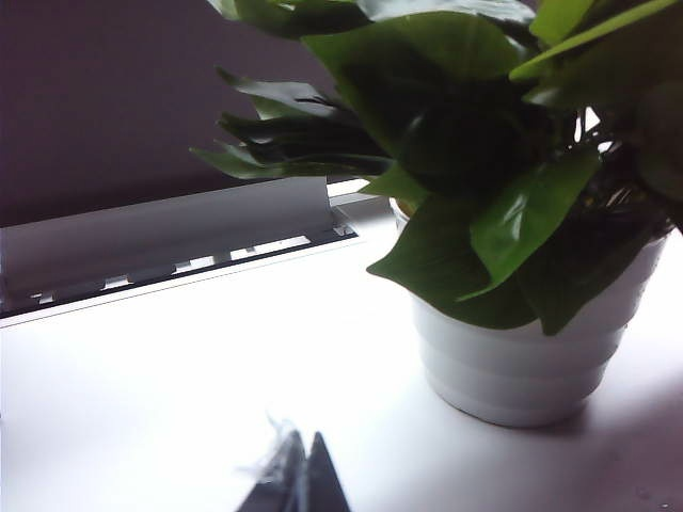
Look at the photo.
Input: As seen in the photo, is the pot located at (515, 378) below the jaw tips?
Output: No
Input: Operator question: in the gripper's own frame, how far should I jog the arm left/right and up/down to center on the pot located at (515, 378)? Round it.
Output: Right 10 cm / down 12 cm
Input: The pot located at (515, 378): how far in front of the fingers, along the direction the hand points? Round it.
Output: 15 cm
